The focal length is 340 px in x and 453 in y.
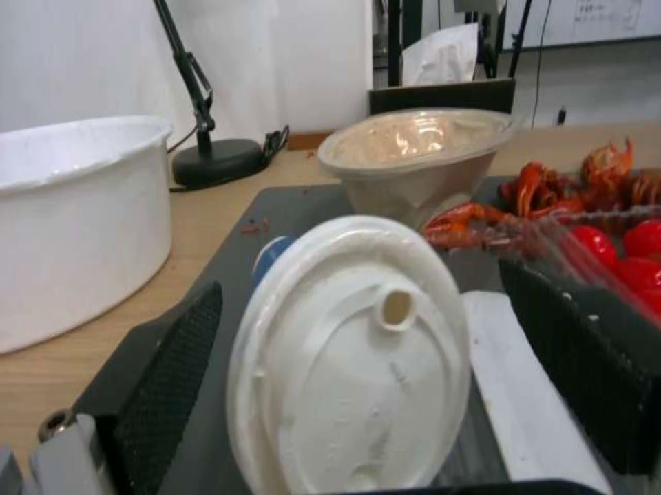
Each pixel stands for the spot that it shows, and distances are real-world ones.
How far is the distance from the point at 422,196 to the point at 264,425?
0.211 m

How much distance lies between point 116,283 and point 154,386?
22.9cm

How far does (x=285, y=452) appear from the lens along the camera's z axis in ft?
0.323

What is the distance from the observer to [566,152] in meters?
0.485

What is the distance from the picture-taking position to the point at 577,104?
247.9cm

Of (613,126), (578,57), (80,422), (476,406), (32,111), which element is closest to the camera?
(80,422)

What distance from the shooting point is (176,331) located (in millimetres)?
91

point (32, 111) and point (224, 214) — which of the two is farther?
point (32, 111)

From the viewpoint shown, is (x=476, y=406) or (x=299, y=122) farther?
(x=299, y=122)

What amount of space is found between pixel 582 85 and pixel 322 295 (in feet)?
10.211

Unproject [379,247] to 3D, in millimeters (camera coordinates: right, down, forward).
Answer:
(15, -1, 106)

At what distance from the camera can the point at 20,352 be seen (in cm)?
24.0

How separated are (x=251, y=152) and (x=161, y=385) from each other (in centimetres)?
48.1

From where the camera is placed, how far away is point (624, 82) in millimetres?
2410

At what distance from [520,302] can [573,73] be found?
3026 mm

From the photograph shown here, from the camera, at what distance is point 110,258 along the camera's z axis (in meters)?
0.257

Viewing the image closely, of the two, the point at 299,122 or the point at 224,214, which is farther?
the point at 299,122

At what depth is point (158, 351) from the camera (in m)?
0.084

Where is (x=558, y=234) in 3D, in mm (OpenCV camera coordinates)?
(161, -9, 235)

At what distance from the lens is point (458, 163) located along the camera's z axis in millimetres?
267

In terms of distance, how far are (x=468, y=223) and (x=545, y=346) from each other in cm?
20.8

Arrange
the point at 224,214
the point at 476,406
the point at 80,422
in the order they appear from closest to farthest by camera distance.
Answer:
the point at 80,422
the point at 476,406
the point at 224,214

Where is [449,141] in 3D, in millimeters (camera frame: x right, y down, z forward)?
(132, -92, 373)
